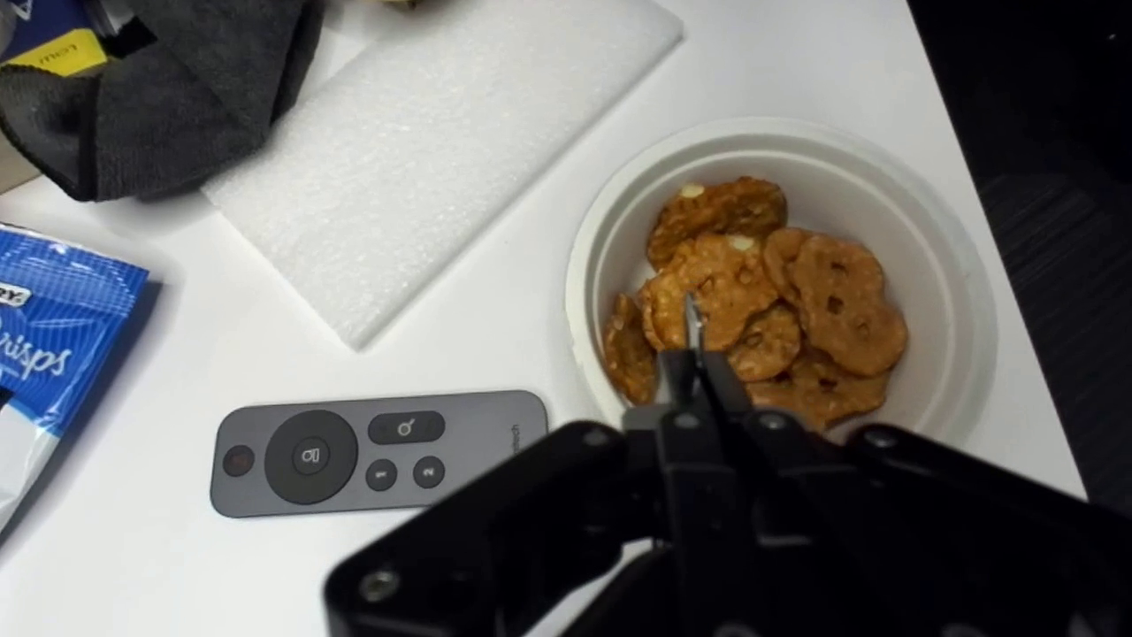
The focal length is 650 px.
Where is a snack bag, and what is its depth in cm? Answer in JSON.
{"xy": [61, 337], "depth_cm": 27.1}
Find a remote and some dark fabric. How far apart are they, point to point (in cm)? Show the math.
Remote: pixel (381, 452), depth ≈ 27.5 cm
Dark fabric: pixel (195, 116), depth ≈ 29.5 cm
Gap in the image plane ≈ 17.4 cm
Depth gap = 29.5 - 27.5 = 2.0 cm
Straight-line distance = sqrt(gap in the image plane^2 + depth gap^2) = sqrt(17.4^2 + 2.0^2) = 17.5 cm
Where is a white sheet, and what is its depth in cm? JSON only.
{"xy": [441, 159], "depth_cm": 31.5}
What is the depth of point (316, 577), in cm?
26.4
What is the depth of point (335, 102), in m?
0.324
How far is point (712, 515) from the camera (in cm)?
9.3
